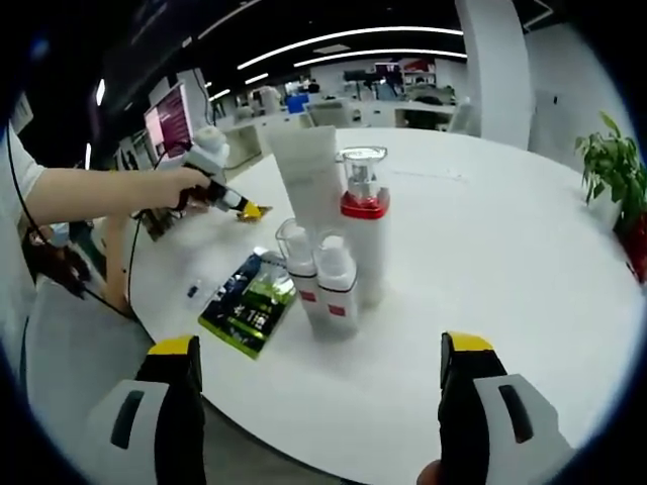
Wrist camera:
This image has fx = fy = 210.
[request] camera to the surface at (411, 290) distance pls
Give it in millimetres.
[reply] Its depth is about 242 mm.
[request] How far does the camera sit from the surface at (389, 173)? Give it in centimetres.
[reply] About 50.5 cm.
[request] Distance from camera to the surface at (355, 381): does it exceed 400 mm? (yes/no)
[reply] no
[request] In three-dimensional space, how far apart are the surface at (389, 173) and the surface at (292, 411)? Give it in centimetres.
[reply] Around 52.7 cm, point to point.
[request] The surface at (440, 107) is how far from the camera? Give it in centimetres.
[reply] I'd say 186.9 cm.
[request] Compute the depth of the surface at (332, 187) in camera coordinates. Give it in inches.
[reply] Roughly 7.1 in from the viewpoint.
